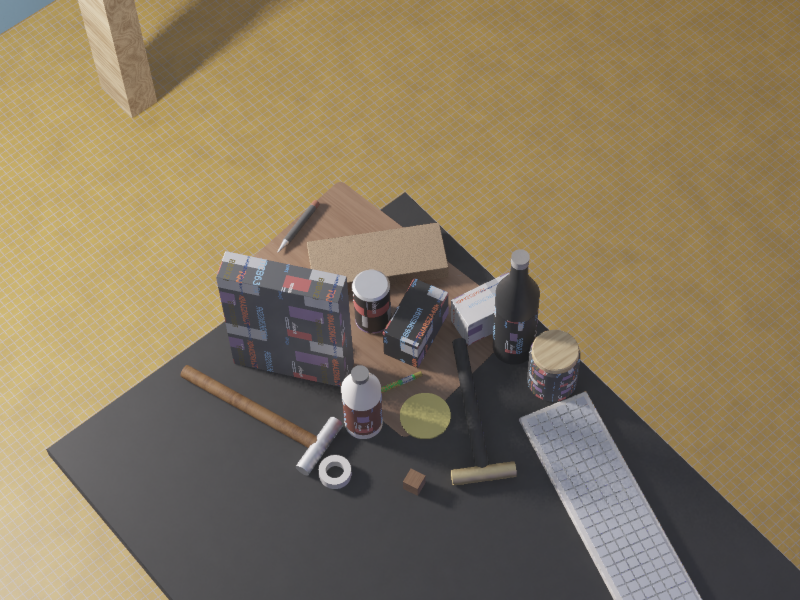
Estimate the distance from the camera to the hammer near <270, 419>. [m]
3.05
Let me know the depth of the cube near <414, 482>. [m]
2.98
How far does the camera sit from the coaster near <425, 416>, in m?
3.07
Give the 3D distance separating the hammer near <270, 419> and the cube near <414, 482>. [m]
0.28
From the viewpoint of this shot, is the bottle near <516, 312> under 1 meter away?
no
Camera-to-point <249, 299> range, in m?
2.92
Judging from the image, how far is the coaster near <425, 416> from the bottle near <516, 312>, in m?
0.26
